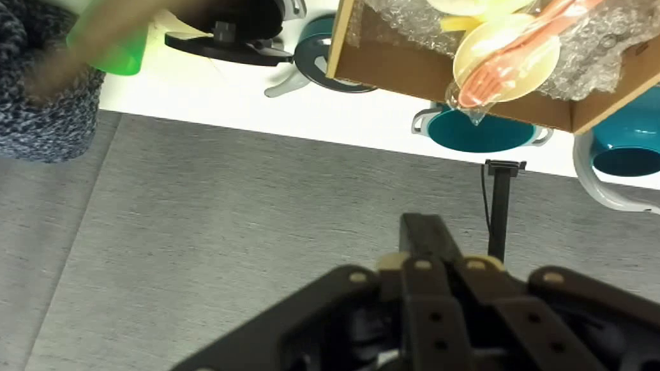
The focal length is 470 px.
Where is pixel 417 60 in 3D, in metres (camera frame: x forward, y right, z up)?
(0.466, 0.087, 0.125)

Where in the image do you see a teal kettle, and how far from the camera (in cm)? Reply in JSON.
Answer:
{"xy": [645, 127], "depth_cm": 50.7}

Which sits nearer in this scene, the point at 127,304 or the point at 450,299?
the point at 450,299

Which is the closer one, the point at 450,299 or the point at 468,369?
the point at 468,369

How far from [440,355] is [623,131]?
53.6cm

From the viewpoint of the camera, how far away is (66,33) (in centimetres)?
55.7

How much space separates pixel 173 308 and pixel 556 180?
888 mm

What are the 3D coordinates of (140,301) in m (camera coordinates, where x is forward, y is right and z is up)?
(1.020, -0.412, -0.252)

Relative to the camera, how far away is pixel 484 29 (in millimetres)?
375

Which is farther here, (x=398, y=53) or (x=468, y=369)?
(x=398, y=53)

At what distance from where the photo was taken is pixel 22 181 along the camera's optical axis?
1136 millimetres

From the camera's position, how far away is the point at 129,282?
103.7cm

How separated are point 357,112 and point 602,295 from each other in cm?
60.5

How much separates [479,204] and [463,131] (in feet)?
1.535

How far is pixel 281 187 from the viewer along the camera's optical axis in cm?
107.7

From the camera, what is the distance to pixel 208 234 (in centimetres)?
105.8

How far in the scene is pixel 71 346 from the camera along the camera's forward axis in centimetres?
100.0

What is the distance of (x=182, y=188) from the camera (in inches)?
43.38
